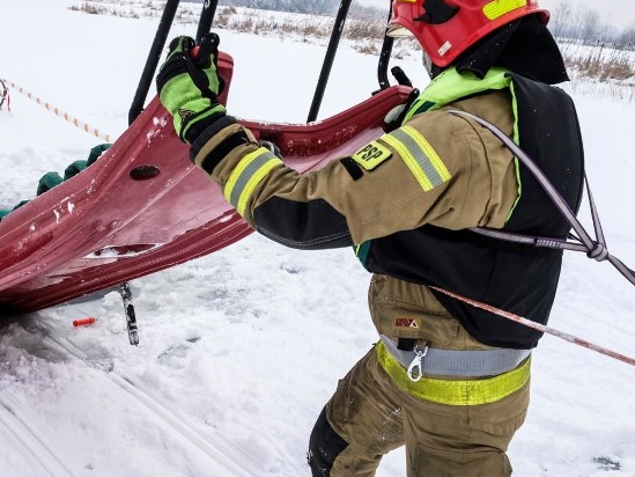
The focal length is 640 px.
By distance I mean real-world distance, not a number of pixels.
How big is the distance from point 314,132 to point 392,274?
0.80m

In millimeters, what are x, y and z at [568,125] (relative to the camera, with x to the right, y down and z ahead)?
(596, -268, 1484)

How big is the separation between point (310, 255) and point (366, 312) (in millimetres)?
940

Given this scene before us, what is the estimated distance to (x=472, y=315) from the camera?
158 centimetres

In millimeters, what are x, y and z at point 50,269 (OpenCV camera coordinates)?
(-1067, 122, 2636)

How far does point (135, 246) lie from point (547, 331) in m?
1.97

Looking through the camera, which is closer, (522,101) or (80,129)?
(522,101)

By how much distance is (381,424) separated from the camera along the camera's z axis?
189cm

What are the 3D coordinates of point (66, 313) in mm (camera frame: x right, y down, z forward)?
(-1465, 436, 3854)

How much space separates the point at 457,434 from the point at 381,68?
161cm

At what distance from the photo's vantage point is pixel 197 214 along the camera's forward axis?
258cm

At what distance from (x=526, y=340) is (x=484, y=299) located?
20cm

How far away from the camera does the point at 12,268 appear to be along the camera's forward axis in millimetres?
2601

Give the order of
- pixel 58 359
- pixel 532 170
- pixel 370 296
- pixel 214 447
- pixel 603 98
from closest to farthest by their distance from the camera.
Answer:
pixel 532 170
pixel 370 296
pixel 214 447
pixel 58 359
pixel 603 98

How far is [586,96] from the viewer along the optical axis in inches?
401

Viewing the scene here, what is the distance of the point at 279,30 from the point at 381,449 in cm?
2151

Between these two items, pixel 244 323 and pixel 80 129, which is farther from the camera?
pixel 80 129

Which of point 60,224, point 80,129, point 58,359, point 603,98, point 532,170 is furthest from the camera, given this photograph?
point 603,98

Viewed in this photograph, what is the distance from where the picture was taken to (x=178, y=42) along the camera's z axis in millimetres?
1644

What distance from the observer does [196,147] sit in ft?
5.00

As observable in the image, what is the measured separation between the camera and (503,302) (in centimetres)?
158

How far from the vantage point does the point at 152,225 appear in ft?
8.44

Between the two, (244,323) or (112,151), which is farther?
(244,323)
